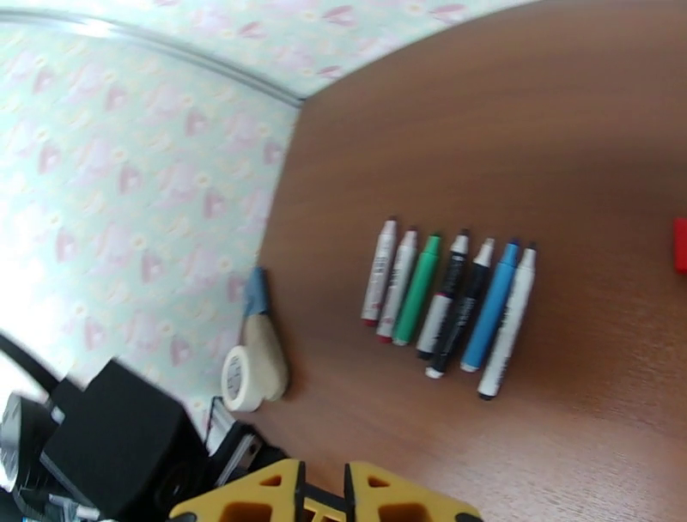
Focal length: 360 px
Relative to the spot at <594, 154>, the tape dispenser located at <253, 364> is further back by 327 mm.
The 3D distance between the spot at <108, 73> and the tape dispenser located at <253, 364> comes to 667 mm.
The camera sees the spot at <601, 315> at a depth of 217 mm.
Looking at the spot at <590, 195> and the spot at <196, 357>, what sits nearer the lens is the spot at <590, 195>.
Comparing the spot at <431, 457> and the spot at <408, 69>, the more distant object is the spot at <408, 69>.
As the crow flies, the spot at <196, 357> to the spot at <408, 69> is 693 mm.
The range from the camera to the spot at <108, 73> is 530 mm.
